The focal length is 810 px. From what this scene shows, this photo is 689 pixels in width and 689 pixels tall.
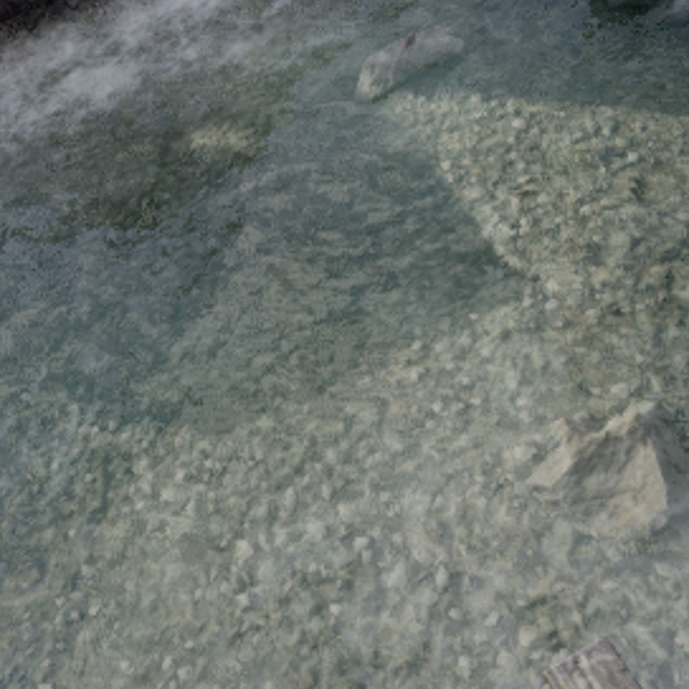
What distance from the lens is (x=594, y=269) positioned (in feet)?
34.0

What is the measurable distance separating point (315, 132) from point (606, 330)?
5.75m

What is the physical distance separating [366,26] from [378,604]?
967 centimetres

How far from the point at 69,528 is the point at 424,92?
8279 millimetres

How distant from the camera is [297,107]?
523 inches

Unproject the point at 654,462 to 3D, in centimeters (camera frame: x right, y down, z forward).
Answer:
(313, 112, 867)

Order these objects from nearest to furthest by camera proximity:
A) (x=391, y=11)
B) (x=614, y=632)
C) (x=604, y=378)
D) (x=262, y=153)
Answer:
(x=614, y=632)
(x=604, y=378)
(x=262, y=153)
(x=391, y=11)

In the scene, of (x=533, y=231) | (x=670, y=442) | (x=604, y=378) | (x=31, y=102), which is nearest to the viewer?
(x=670, y=442)

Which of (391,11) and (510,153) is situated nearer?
(510,153)

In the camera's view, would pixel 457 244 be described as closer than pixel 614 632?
No

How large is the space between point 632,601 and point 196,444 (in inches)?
212

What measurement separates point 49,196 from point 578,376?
9.41m

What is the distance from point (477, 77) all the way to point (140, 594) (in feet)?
29.2

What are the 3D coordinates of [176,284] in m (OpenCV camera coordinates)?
(-2.57, -0.96, 12.18)

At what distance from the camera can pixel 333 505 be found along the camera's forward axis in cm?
979

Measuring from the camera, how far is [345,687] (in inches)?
343

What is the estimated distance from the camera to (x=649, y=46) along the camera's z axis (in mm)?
11958

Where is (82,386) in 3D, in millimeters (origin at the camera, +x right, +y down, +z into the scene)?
(-3796, 535, 11727)

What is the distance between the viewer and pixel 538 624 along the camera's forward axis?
8.47 m

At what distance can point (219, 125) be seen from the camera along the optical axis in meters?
13.6

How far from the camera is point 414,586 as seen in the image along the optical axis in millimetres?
9044

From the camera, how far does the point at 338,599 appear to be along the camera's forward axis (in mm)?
9208
